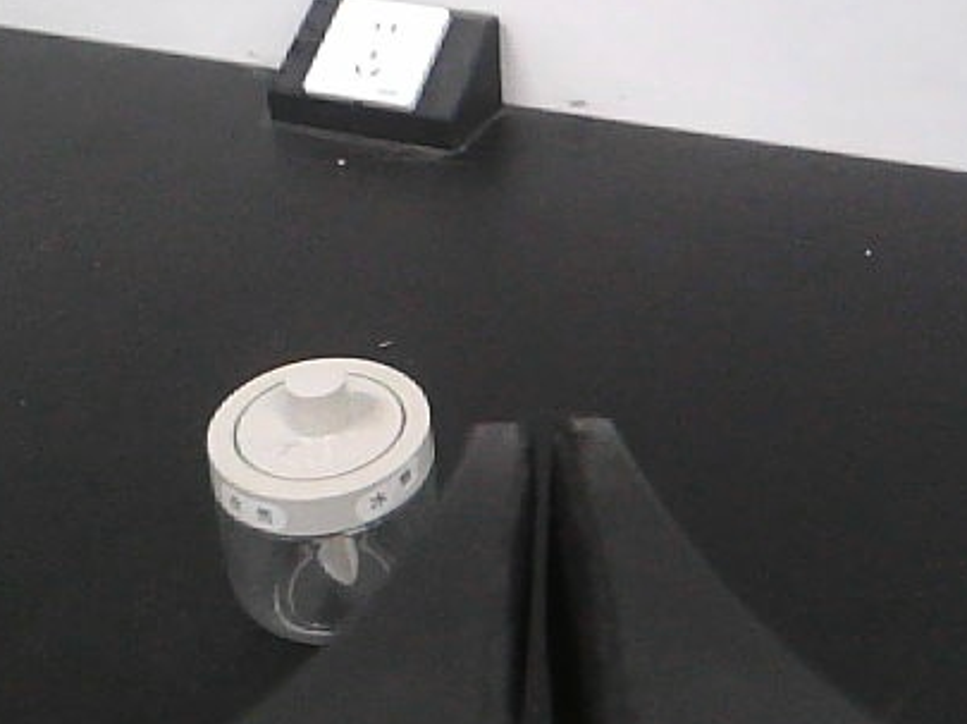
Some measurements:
- Where should a robot be, left or right of the cream-white knobbed lid, to push it away from the side edge of the picture it's nearest?
- Left
- Advising a photographer using on-camera flash on two matching objects: which risks being underexposed, the wall socket or the cream-white knobbed lid?
- The wall socket
- Relative to the cream-white knobbed lid, is the camera's pointing error a rightward one?
- Yes
- Is the sign of range_to(the wall socket) minus range_to(the cream-white knobbed lid) positive or negative?
- Positive
